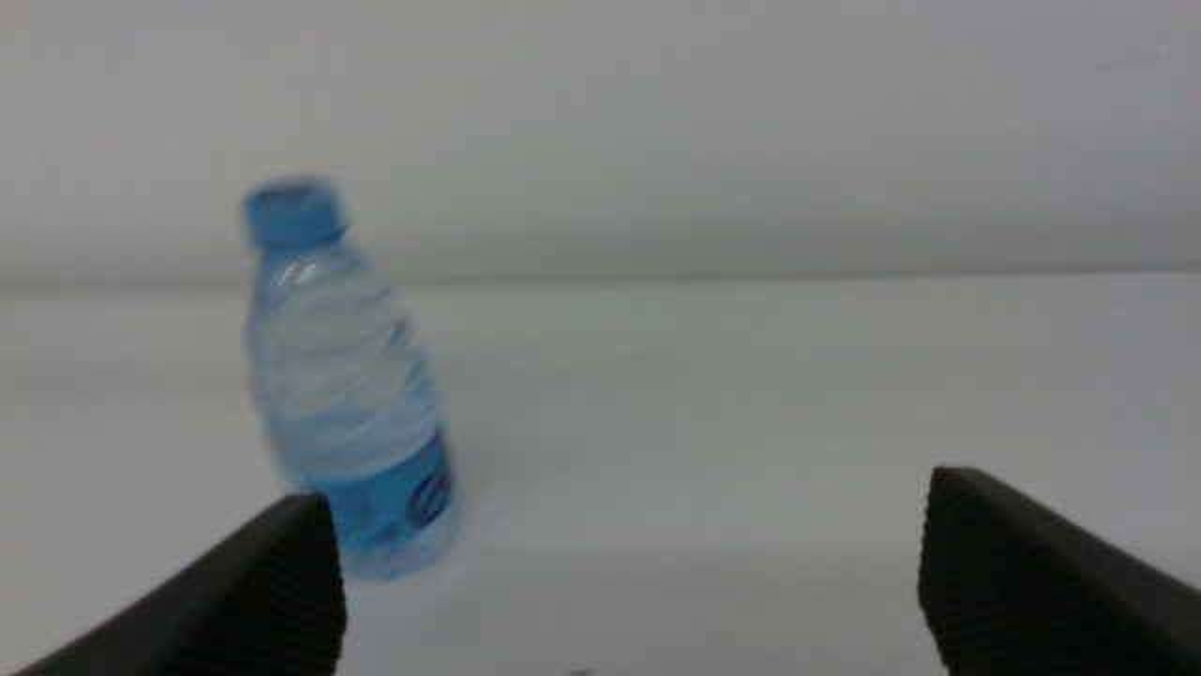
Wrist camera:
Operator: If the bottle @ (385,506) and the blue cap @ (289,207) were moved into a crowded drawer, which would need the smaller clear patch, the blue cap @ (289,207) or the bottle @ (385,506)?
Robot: the blue cap
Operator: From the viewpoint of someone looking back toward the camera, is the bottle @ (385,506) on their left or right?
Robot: right
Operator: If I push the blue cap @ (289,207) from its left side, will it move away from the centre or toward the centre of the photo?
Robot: toward the centre
